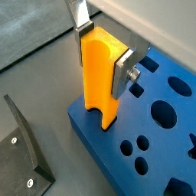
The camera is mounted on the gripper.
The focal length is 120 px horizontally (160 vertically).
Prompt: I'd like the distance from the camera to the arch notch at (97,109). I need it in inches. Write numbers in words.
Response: eight inches

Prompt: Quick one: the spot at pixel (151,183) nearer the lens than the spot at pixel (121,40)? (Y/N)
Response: Y

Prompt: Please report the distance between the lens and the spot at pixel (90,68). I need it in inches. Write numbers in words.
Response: six inches

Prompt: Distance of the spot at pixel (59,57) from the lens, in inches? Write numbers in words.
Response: fourteen inches

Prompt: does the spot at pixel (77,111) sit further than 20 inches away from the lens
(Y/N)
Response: N

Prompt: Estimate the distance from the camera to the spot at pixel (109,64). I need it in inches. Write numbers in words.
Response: five inches

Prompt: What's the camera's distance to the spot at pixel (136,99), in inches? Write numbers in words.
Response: nine inches

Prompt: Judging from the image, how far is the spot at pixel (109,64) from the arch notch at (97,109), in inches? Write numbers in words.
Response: four inches

